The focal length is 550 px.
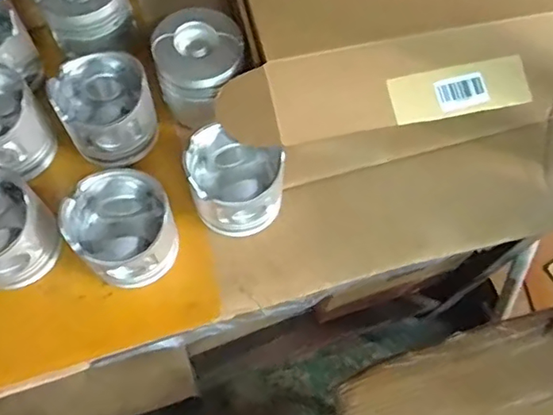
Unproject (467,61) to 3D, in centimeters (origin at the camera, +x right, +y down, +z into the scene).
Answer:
(18.4, -14.0, 53.0)

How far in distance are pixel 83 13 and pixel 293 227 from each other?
302 mm

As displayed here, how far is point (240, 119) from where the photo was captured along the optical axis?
516mm

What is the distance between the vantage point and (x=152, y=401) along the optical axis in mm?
949

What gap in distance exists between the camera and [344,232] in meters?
0.567

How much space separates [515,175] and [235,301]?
0.325m

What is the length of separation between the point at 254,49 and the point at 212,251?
0.667 ft

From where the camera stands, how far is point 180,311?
0.522 m

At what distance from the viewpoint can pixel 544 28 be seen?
543mm

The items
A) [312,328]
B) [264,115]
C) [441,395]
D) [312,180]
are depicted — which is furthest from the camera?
[312,328]

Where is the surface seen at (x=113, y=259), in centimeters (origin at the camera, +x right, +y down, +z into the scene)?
(-13.9, 4.4, 47.3)

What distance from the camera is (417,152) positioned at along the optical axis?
60.1 cm

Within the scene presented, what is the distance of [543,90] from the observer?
1.767 ft

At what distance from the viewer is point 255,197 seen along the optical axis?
0.496 m

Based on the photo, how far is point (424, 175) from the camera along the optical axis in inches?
23.29

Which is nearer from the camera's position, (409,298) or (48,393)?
(48,393)

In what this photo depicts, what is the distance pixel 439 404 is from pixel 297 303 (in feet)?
0.727

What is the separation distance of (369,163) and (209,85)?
0.624 ft

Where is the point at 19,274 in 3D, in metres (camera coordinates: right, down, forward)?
(-0.237, 0.062, 0.509)

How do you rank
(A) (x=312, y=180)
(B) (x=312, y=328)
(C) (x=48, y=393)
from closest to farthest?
(A) (x=312, y=180) < (C) (x=48, y=393) < (B) (x=312, y=328)

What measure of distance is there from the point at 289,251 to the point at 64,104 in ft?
0.903

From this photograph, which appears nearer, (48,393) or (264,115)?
(264,115)

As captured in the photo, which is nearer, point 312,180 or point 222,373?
point 312,180
